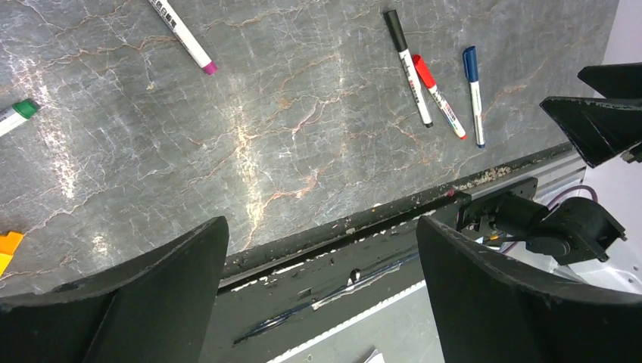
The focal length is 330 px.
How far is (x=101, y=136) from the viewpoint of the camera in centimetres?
23.1

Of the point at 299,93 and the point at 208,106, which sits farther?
the point at 299,93

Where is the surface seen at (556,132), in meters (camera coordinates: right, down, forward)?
(0.409, -0.090, 0.578)

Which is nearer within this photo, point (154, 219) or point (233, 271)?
point (154, 219)

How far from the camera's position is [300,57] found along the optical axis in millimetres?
289

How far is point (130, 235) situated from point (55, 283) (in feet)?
0.197

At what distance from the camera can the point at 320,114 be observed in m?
0.317

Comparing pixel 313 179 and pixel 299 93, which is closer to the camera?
pixel 299 93

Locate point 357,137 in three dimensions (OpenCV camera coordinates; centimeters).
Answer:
(3.3, -4.9, 34.9)

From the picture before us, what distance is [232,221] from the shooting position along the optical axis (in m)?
0.304

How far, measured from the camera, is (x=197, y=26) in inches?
9.47

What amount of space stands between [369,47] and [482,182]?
0.310m

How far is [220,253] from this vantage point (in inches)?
5.37

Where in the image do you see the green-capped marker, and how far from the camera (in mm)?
(15,115), 197 mm

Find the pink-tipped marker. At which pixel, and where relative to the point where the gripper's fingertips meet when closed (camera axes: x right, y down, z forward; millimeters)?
(182,34), offset (-99, -123, 80)

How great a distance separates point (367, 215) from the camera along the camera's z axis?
1.320ft

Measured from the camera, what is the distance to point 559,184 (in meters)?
0.647

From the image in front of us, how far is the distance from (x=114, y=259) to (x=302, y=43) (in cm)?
23.8

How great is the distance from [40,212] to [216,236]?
18.3 centimetres
